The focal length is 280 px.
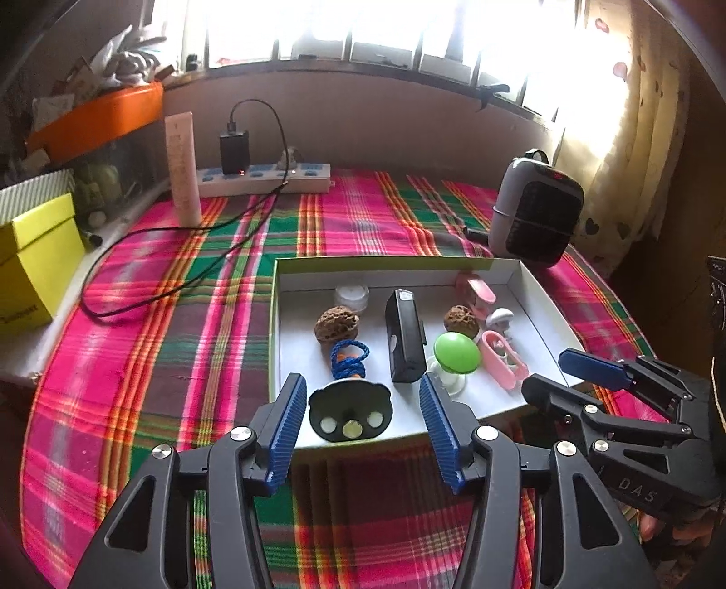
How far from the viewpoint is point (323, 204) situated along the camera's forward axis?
36.3cm

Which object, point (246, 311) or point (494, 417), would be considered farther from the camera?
point (246, 311)

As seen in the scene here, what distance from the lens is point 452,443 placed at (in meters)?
0.073

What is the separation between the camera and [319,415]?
5.65 inches

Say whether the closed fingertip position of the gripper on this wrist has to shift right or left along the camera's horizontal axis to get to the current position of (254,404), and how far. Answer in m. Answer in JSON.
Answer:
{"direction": "left", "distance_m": 0.069}

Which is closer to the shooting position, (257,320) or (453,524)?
(453,524)

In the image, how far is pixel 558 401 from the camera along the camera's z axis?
0.115 metres

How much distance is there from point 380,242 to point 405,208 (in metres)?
0.115

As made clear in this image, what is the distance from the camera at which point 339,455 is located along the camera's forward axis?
0.134 m

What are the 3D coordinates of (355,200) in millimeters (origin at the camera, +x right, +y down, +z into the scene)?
(-11, -158, 387)

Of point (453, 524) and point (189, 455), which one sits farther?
point (453, 524)

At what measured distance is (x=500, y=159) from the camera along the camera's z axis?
1.787ft

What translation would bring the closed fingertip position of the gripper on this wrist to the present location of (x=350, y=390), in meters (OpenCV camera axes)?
(-0.006, 0.009, 0.015)

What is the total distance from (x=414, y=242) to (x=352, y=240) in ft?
0.241

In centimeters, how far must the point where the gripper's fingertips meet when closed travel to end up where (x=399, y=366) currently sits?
4.8

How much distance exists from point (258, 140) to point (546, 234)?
0.513 meters

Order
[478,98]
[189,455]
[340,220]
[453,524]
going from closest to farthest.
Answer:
[189,455] < [453,524] < [340,220] < [478,98]

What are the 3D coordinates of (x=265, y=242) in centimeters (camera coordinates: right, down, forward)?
(-10.5, -7.1, 28.5)

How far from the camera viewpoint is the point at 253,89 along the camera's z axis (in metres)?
0.375

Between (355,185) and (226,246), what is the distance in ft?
0.815

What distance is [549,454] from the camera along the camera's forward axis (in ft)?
0.212

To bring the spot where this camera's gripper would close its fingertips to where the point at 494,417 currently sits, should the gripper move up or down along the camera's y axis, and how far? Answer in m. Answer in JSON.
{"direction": "down", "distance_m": 0.029}

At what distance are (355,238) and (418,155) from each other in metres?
0.345

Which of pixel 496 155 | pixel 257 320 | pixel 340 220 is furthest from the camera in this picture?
pixel 496 155

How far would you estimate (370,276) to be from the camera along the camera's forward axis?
0.785 feet

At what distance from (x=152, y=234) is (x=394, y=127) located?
47.5 cm

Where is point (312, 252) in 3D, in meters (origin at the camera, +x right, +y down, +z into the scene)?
(-0.051, -0.057, 0.278)
